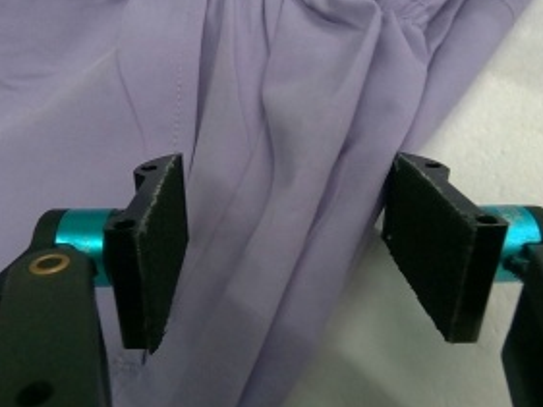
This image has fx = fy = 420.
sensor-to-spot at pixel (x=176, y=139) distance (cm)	11.4
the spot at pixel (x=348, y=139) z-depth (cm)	9.7
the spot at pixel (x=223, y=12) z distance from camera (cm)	12.2
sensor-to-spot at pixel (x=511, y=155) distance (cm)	11.2
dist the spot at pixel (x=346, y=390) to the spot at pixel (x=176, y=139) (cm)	7.6
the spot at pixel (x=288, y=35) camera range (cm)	11.1
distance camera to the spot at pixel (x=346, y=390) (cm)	9.5
